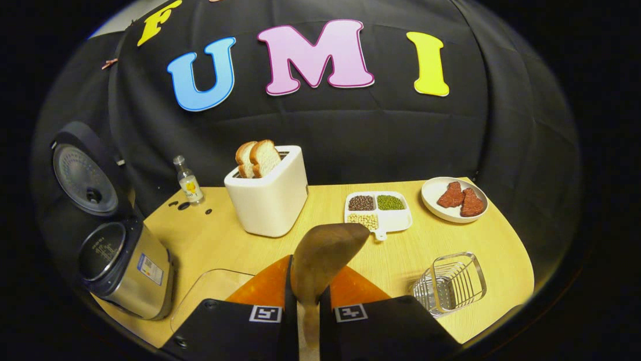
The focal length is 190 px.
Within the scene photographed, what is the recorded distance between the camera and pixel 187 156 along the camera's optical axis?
25.24 inches

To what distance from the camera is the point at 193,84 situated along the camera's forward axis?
1.617ft

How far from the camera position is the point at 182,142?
1.998 feet

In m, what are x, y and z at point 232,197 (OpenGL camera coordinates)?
(-0.182, -0.043, -0.355)

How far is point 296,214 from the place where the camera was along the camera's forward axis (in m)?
0.450

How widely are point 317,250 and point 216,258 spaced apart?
384 millimetres

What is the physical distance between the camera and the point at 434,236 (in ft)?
1.077

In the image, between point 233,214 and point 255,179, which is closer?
point 255,179

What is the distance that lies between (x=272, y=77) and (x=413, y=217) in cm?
61.9

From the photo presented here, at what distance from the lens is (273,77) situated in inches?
19.90

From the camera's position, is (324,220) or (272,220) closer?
(272,220)

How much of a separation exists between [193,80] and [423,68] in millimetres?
868

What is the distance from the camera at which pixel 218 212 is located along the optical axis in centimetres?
50.2

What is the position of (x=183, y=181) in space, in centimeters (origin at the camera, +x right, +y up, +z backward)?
(-44.0, -0.6, -48.0)

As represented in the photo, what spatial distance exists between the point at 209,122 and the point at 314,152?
16.52 inches

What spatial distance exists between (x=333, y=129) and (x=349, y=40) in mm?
369

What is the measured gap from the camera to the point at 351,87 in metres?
0.529

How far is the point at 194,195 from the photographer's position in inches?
20.30

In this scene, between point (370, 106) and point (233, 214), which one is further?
point (370, 106)

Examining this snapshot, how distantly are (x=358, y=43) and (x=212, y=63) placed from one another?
52.5 cm

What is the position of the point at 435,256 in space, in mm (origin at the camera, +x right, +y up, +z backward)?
(226, -166, -283)
